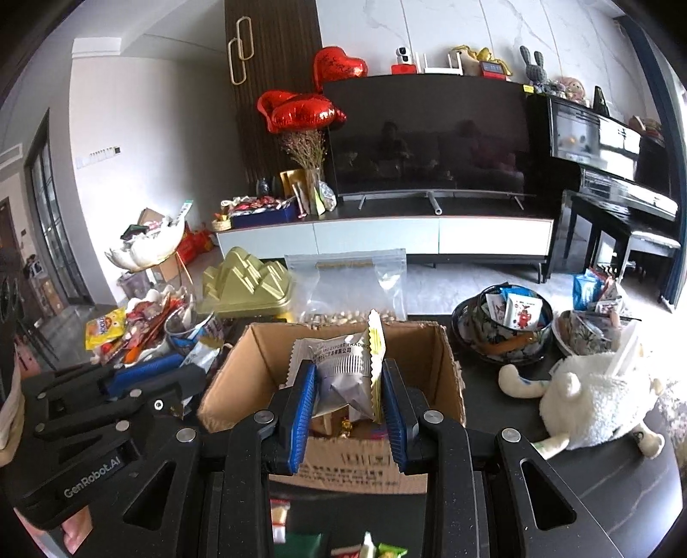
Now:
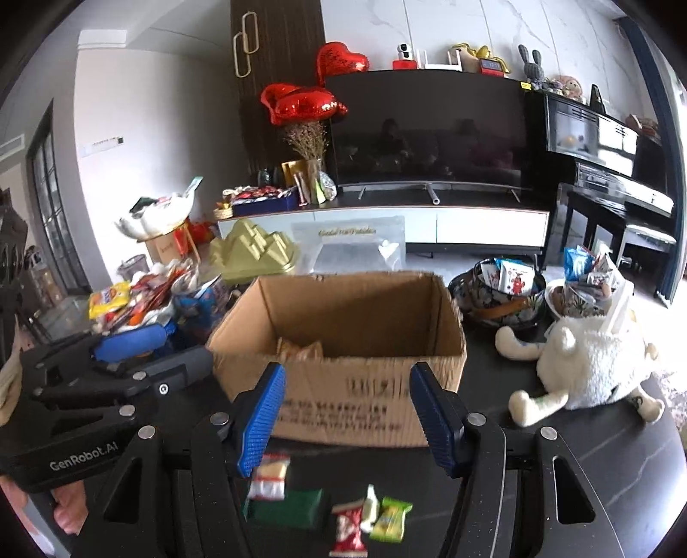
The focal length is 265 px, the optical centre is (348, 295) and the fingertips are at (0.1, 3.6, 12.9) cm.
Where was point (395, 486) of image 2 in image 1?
[390, 533]
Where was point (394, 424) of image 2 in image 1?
[391, 482]
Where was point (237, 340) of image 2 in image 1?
[232, 396]
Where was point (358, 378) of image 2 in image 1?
[353, 453]
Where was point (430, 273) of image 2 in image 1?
[432, 322]
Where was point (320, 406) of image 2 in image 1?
[317, 468]
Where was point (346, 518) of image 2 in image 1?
out of view
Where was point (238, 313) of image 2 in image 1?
[231, 367]
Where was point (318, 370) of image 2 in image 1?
[312, 446]
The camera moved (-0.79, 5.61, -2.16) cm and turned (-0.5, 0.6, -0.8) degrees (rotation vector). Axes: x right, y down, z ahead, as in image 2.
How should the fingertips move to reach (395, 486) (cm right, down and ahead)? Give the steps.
Same point in image 1: (390, 533)
Lens distortion: too large to triangulate
Depth ≈ 23.1 cm
Right of the camera ≈ 5.1 cm
Down from the camera ≈ 20.8 cm
From the fingertips = (right, down, depth) - fingertips = (5.1, 20.8, 23.1) - (0.1, 3.6, 12.9) = (5.0, 17.2, 10.2) cm
Between the fingers? no
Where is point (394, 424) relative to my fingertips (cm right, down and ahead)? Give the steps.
Same point in image 1: (391, 482)
Lens distortion: too large to triangulate
Depth ≈ 23.6 cm
Right of the camera ≈ 4.6 cm
Down from the camera ≈ 12.7 cm
From the fingertips = (right, down, depth) - fingertips = (4.6, 12.7, 23.6) - (0.1, 3.6, 12.9) = (4.5, 9.1, 10.7) cm
Between the fingers? no
